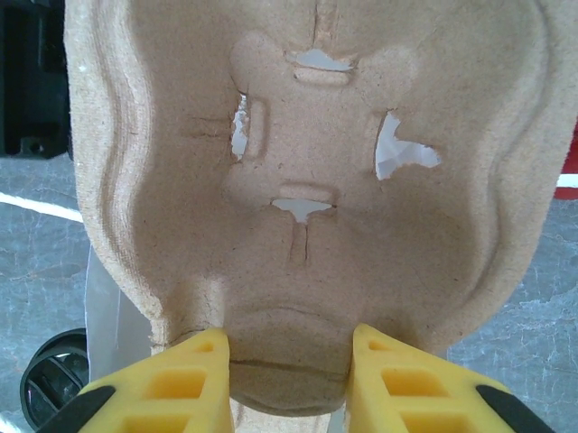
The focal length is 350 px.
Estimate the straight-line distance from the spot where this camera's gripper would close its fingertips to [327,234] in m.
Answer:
0.035

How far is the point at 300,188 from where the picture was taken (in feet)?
0.384

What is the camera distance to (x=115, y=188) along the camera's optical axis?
7.5cm

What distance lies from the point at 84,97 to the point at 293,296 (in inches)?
2.45

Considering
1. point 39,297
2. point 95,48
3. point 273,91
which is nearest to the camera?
point 95,48

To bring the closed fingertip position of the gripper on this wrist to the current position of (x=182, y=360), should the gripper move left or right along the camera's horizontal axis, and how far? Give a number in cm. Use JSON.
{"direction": "left", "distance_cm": 2.3}

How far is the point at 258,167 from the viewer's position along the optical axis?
115 mm

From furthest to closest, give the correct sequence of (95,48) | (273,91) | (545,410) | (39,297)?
(39,297), (545,410), (273,91), (95,48)

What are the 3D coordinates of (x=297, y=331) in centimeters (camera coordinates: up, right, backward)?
(-2.8, 0.1, -8.3)

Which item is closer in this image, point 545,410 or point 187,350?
point 187,350

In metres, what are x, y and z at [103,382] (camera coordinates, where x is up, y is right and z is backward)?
(-0.031, -0.035, -0.065)

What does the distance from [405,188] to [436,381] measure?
57mm

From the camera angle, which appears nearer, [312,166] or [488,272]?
[488,272]

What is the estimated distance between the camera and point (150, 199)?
82 millimetres

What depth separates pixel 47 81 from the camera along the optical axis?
9.4 centimetres

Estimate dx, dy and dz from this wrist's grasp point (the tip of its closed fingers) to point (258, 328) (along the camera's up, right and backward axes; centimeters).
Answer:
(0.7, -0.9, 0.9)

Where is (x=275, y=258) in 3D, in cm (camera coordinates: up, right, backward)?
(-1.2, -0.5, -9.7)

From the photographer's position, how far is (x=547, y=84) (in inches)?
2.60

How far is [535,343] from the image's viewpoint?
1.147 ft

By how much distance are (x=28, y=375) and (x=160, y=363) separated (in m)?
0.291

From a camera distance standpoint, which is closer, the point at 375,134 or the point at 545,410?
the point at 375,134

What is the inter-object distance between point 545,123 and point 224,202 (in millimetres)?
84

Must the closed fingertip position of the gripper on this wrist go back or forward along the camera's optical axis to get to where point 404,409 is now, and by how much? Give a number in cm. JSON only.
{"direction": "back", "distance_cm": 3.7}

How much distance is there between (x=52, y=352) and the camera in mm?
278

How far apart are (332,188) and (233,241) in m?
0.038

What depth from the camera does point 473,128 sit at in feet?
0.257

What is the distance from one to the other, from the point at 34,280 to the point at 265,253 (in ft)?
1.367
